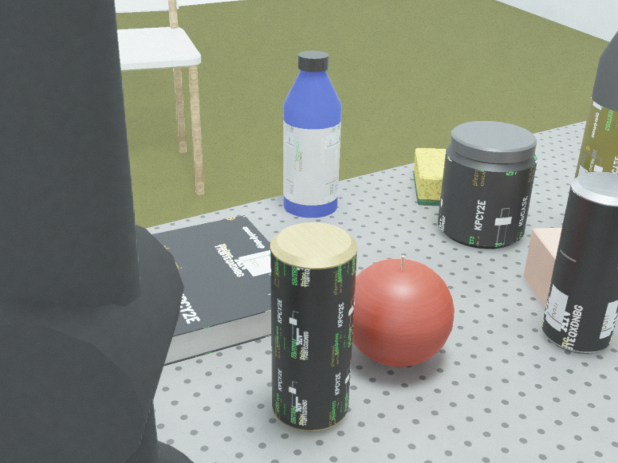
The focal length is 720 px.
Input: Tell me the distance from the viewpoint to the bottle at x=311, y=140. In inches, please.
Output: 28.2 inches
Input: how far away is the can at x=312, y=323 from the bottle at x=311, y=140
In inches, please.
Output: 12.4 inches
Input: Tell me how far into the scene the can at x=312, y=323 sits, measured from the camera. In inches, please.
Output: 17.2 inches
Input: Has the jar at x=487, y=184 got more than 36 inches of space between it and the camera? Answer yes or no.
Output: No
